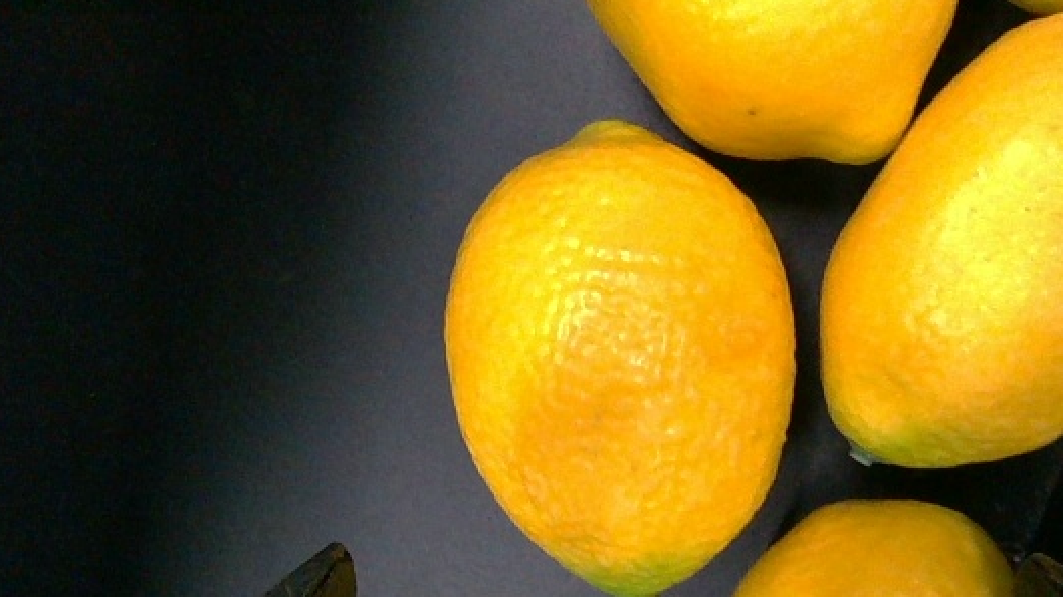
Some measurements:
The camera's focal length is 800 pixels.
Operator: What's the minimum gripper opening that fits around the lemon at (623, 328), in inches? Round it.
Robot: 3 inches.
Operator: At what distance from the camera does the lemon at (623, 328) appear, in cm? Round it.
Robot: 12 centimetres.
